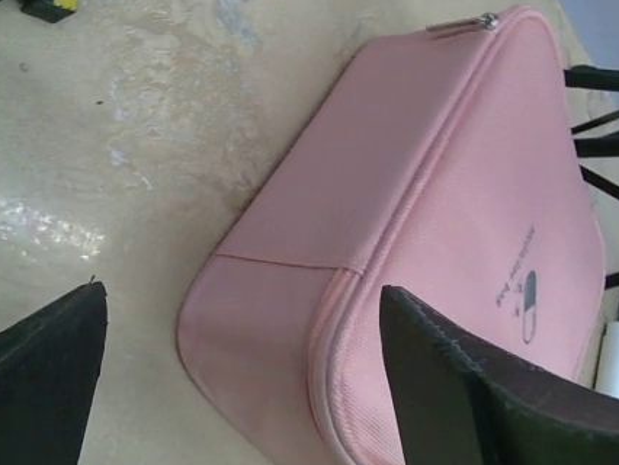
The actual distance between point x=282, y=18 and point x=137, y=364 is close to 18.9 centimetres.
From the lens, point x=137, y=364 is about 24.2 centimetres away.
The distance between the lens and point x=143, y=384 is 24.5 centimetres.
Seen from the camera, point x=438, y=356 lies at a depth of 10.1 centimetres.
